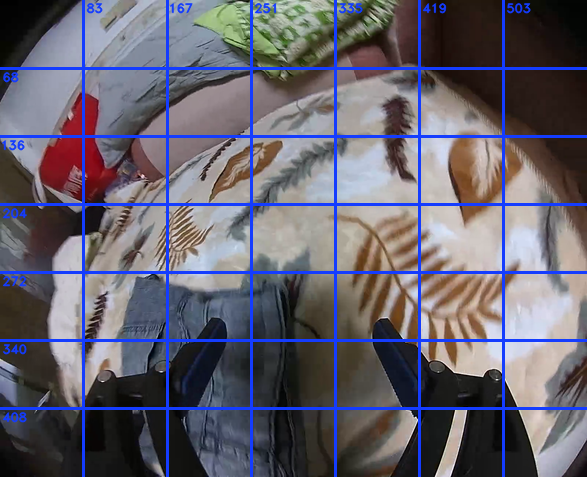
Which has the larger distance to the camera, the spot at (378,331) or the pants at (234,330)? the pants at (234,330)
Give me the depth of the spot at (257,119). ~48.0 centimeters
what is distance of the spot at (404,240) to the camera ~19.5 centimeters
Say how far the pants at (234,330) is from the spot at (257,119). ~51.0 centimeters
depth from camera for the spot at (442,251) ~17.7 centimeters
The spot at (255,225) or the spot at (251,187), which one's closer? the spot at (255,225)
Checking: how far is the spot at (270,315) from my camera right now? ~17.6 centimeters
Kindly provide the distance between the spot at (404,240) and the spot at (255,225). ~17.5 centimeters
